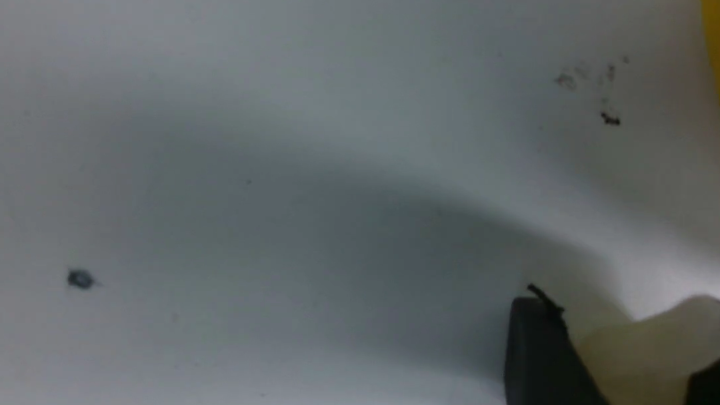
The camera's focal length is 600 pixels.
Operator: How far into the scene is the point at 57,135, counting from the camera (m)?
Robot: about 0.10 m
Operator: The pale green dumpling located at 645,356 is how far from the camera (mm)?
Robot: about 113 mm
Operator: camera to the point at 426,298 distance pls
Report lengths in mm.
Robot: about 115 mm
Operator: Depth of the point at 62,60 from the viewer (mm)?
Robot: about 98 mm
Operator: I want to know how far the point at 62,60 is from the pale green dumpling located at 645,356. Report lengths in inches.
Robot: about 5 in
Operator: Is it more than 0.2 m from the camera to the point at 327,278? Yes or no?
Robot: no
